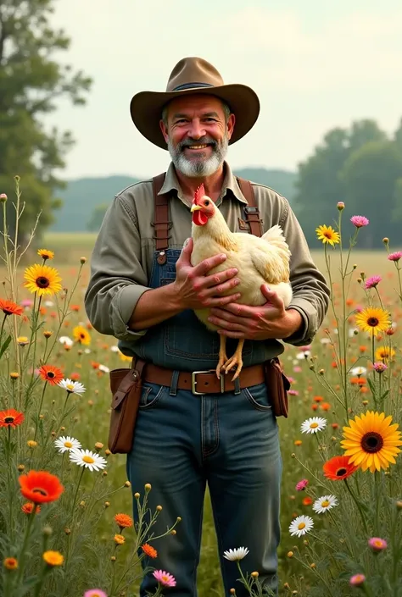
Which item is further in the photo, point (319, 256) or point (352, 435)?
point (319, 256)

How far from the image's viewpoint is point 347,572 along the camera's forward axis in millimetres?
2363

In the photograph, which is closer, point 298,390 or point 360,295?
point 298,390

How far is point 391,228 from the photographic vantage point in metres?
59.4

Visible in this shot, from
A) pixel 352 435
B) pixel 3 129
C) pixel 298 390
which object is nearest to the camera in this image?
pixel 352 435

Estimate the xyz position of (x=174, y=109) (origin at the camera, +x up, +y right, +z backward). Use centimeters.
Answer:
(84, -12, -312)

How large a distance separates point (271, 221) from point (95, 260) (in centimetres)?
81

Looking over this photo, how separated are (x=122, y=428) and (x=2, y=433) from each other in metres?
0.50

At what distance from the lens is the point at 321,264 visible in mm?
19922

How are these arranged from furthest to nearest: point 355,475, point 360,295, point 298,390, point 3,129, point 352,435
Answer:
point 3,129 → point 360,295 → point 298,390 → point 355,475 → point 352,435

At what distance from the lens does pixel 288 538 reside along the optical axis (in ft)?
13.9

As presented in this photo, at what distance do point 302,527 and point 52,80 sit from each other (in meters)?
25.9

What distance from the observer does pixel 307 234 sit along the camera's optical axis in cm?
6538

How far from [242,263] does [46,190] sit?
998 inches

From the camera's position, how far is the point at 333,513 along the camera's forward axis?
8.69ft

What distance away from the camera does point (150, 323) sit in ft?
9.34

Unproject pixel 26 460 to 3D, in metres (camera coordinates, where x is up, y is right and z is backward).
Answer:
(-0.62, -0.67, -2.69)

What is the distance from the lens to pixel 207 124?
119 inches

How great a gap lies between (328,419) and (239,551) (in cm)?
226

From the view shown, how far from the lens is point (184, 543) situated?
300 centimetres

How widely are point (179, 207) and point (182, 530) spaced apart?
1387mm

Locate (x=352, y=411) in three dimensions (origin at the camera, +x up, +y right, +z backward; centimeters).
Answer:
(-50, 67, -314)
